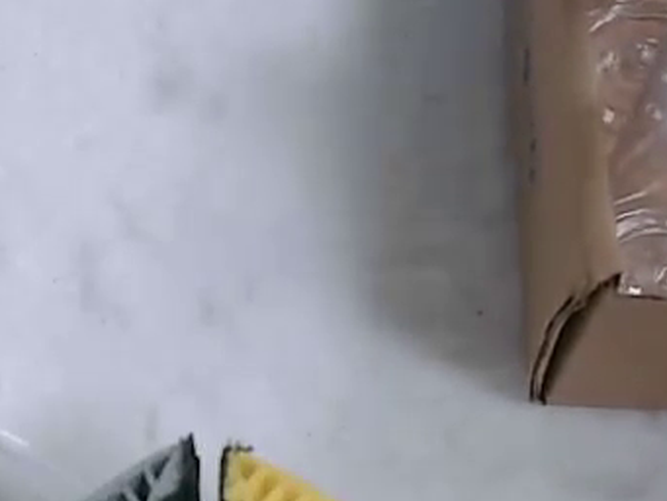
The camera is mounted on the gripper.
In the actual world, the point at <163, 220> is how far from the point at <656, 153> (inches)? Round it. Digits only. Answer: 4
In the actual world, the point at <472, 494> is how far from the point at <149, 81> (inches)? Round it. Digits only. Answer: 5
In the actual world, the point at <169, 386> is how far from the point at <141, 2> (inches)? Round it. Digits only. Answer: 4
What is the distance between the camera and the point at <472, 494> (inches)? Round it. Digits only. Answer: 7
